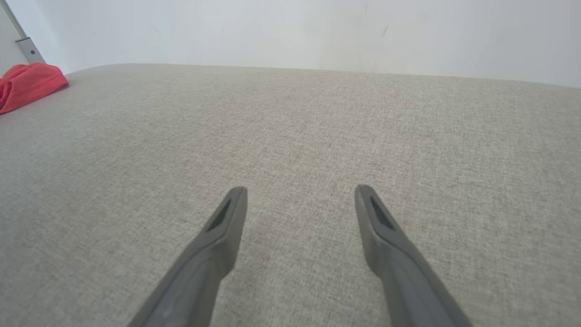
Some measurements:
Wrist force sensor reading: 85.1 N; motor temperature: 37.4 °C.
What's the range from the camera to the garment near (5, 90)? approx. 30.9cm
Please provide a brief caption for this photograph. Gripper above a mostly empty surface
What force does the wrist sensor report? 85.1 N
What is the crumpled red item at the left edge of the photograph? A piece of cloth
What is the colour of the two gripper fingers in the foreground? Dark grey
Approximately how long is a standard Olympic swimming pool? A standard Olympic swimming pool is 50 metres long.
